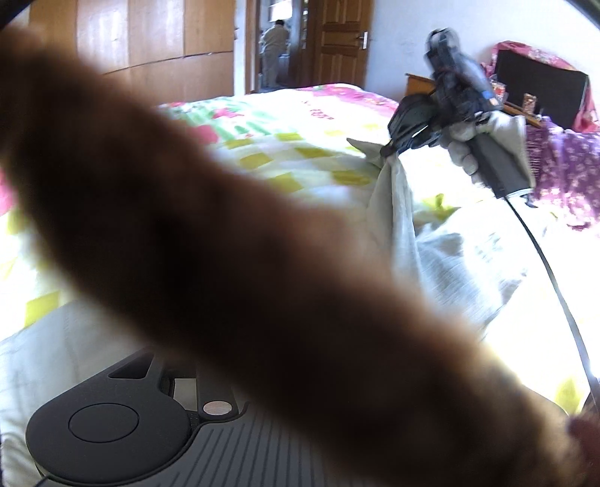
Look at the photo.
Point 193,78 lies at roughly 1796 mm from the camera.
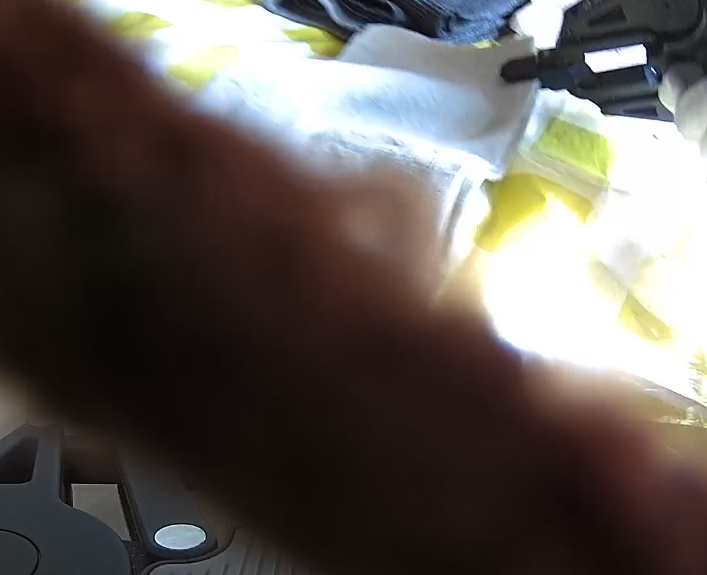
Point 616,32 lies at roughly 236 mm from the camera.
